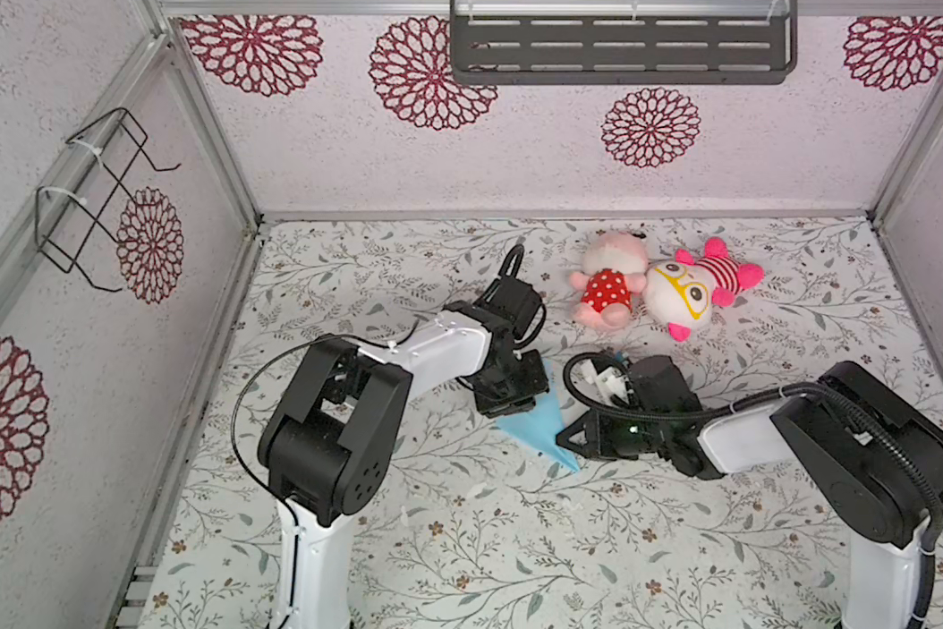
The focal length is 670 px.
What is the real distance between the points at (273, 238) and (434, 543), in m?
0.646
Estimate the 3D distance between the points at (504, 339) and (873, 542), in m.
0.403
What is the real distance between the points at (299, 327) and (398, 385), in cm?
60.9
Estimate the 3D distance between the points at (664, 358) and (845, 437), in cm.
29.7
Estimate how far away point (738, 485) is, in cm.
91.4
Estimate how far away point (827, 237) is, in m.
1.214
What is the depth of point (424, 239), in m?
1.208
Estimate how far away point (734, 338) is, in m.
1.069
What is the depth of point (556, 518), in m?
0.882
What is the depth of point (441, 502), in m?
0.898
